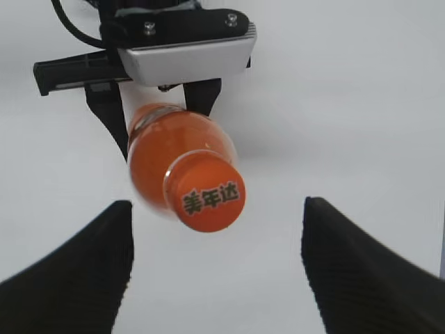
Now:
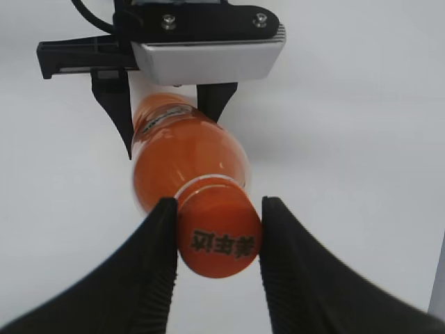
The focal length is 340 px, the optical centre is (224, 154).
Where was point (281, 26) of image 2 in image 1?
[251, 24]
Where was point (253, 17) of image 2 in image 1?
[225, 18]
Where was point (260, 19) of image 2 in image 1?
[231, 19]
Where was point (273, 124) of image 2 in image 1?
[262, 124]
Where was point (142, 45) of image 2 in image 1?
[128, 50]
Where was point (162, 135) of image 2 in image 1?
[152, 129]
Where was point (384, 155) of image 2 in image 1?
[372, 144]
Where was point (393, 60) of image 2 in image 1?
[370, 53]
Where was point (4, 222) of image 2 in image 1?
[13, 239]
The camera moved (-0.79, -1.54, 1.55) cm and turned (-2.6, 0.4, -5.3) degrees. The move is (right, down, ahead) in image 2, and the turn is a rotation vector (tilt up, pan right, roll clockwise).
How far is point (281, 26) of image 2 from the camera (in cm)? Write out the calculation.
Same point in image 1: (251, 24)
Lens distortion: small
Corrected for the turn = (251, 24) rotated by (2.6, -0.4, 5.3) degrees = (262, 9)
Disparity in x = 262 - 281 = -19 px
Pixels from centre = 262 - 224 = 38 px
Depth = (focal length * move right - pixels from centre * move ahead) / disparity = (340 * (-0.79) - 38 * 1.55) / (-19) = (-268.6 - 58.9) / (-19) = -327.5 / (-19) = 17.2 cm
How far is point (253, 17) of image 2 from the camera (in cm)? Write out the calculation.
Same point in image 1: (225, 18)
Lens distortion: small
Corrected for the turn = (225, 18) rotated by (2.6, -0.4, 5.3) degrees = (236, 0)
Disparity in x = 236 - 253 = -17 px
Pixels from centre = 236 - 224 = 12 px
Depth = (focal length * move right - pixels from centre * move ahead) / disparity = (340 * (-0.79) - 12 * 1.55) / (-17) = (-268.6 - 18.6) / (-17) = -287.2 / (-17) = 16.9 cm
